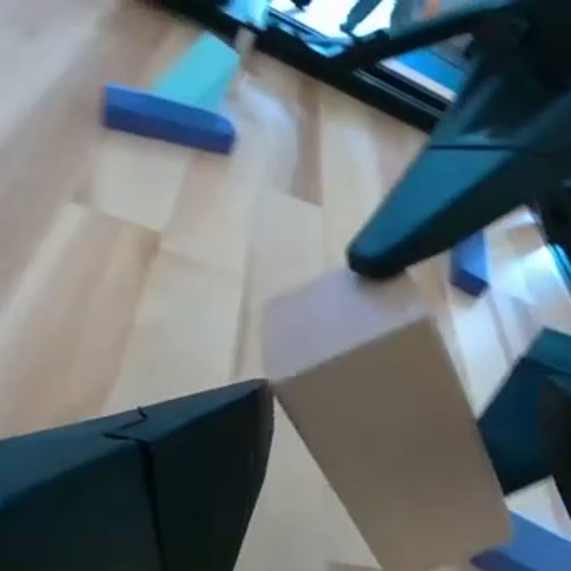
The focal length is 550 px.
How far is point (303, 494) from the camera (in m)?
0.21
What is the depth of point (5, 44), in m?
0.31
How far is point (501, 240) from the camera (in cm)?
46.2
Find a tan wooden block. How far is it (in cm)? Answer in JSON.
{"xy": [358, 366], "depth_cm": 9.7}
